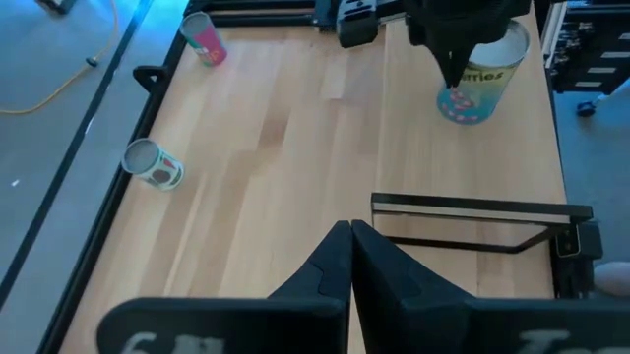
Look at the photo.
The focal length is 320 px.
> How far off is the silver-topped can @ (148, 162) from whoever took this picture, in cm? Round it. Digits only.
53
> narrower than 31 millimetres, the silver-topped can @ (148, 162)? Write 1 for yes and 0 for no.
0
